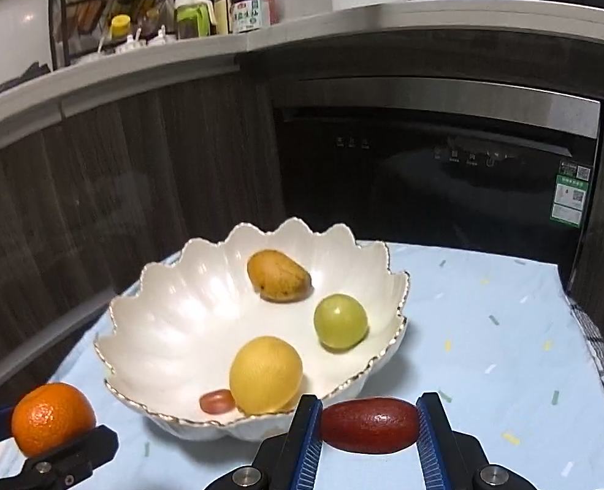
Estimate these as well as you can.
| larger camera distance the cloth at pixel (516,373) or the small dark red oblong fruit at pixel (370,425) | the cloth |
| larger camera distance the spot at pixel (47,361) or the spot at pixel (466,386) | the spot at pixel (47,361) |
| larger camera distance the spot at pixel (556,221) or the spot at pixel (129,45) | the spot at pixel (129,45) |
| larger camera distance the spot at pixel (522,144) or the spot at pixel (542,4) | the spot at pixel (522,144) |
| sensor-to-spot at pixel (300,286) distance | 393 mm |
